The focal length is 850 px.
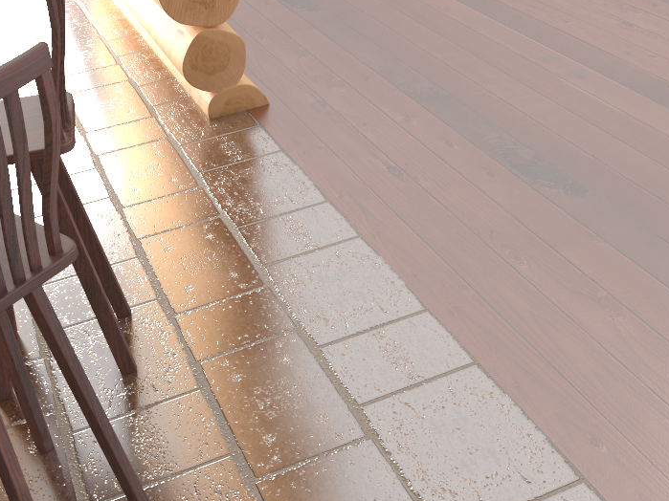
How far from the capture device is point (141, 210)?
11.7ft

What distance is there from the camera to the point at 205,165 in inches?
152

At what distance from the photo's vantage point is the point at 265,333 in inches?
113

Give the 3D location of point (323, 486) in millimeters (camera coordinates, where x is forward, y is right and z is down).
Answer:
(2338, -30, 646)

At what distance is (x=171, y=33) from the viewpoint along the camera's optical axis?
424 centimetres

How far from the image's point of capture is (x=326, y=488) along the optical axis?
91.9 inches

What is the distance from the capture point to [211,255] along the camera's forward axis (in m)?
3.27

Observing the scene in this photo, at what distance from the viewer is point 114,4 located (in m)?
5.87

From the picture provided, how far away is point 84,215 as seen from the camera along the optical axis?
270 centimetres

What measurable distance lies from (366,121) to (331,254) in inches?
44.0

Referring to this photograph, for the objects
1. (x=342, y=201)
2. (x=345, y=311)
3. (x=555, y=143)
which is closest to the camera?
(x=345, y=311)

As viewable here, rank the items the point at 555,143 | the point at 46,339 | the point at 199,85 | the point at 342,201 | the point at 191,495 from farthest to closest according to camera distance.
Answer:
the point at 199,85
the point at 555,143
the point at 342,201
the point at 191,495
the point at 46,339

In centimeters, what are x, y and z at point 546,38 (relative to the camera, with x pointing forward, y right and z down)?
(484, 120, -120)

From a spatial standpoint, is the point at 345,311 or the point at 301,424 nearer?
the point at 301,424

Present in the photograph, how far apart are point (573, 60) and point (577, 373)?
7.98 ft

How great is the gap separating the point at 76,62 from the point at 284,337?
2.94 meters

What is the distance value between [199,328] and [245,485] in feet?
2.34

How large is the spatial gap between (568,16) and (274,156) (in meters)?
2.27

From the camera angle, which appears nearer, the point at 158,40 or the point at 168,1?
the point at 168,1

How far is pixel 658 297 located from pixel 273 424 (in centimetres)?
138

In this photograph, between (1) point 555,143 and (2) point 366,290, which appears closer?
(2) point 366,290

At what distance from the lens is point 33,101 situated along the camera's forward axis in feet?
8.16

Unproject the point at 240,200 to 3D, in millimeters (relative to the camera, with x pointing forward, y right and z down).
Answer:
(3599, -400, -214)
